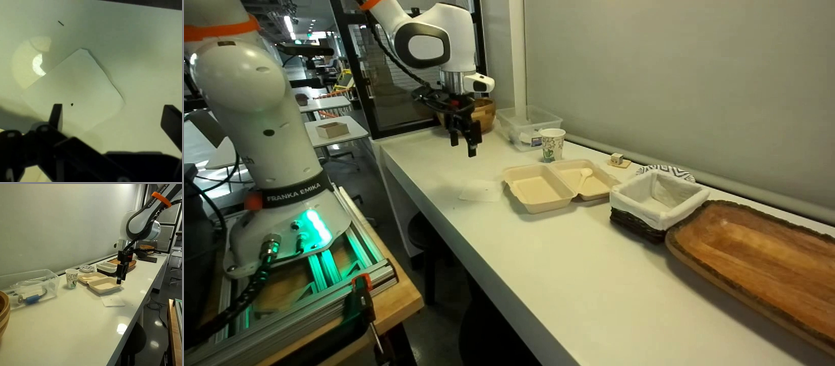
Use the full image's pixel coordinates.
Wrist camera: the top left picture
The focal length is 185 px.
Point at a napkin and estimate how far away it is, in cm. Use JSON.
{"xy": [75, 85], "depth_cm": 28.6}
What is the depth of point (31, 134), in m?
0.12
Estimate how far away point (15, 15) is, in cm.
24.8
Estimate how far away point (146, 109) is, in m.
0.31
